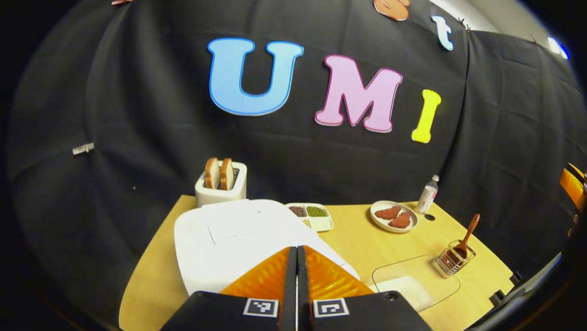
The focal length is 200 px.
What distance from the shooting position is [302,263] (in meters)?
0.12

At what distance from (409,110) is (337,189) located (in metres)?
0.51

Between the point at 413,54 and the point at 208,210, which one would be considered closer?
the point at 208,210

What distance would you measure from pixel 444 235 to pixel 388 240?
29.1cm

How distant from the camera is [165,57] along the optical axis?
1.572ft

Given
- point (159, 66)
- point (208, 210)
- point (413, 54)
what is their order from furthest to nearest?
1. point (413, 54)
2. point (159, 66)
3. point (208, 210)

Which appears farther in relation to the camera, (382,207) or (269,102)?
(382,207)

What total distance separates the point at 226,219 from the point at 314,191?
0.54 m

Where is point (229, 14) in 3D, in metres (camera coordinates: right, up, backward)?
(-0.225, 0.591, -0.460)

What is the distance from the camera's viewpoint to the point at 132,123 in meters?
0.54

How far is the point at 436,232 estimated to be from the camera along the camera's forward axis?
59.0 cm

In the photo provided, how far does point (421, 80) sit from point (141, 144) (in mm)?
1212

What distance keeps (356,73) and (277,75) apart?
0.30 metres

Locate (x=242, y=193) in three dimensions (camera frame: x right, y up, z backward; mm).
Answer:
(-142, -89, -528)

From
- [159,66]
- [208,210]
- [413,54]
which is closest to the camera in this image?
[208,210]

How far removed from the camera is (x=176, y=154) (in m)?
0.65

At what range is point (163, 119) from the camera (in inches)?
22.64

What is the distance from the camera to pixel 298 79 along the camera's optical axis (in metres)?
0.62

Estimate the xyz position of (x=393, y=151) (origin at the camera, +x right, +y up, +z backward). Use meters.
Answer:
(0.445, 0.069, -0.793)

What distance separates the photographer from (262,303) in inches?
2.66

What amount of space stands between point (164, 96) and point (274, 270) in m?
0.71

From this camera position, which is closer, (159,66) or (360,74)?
(159,66)

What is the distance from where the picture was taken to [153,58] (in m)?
0.46
